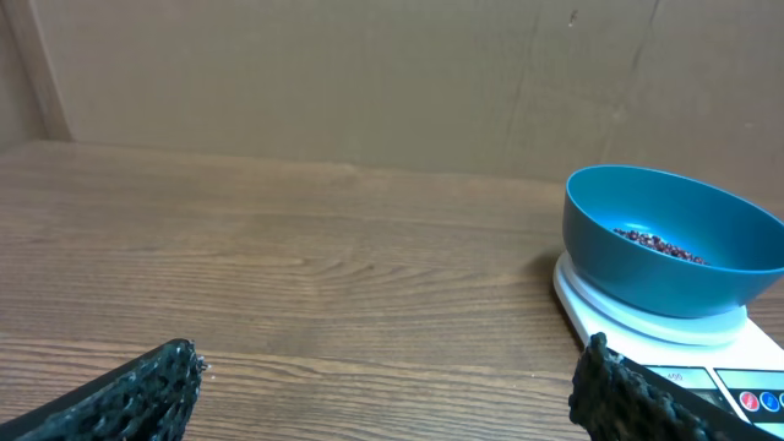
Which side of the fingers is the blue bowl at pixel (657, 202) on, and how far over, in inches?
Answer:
10 inches to the right, approximately.
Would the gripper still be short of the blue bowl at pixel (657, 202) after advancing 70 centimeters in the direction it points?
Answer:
no
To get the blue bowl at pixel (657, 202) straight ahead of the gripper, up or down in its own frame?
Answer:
It's down in the gripper's frame.
